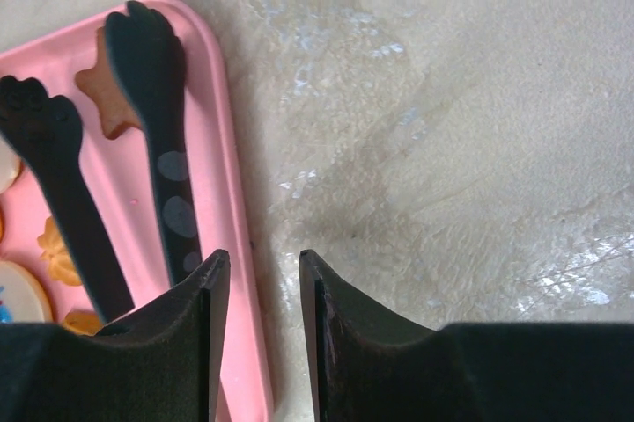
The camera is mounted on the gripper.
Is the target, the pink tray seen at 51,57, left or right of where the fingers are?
Relative to my fingers, the pink tray seen at 51,57 is on my left.
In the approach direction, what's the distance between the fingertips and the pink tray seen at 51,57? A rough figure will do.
Looking down the gripper's axis, the fingertips are behind the pink tray seen at 51,57 by 11 centimeters.
